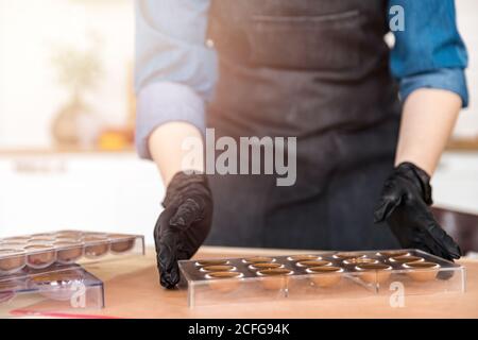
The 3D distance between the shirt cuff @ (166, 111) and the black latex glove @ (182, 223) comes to 0.263 m.
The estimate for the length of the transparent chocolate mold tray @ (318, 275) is 0.268 m.
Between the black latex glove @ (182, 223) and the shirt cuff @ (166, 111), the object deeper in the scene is the shirt cuff.
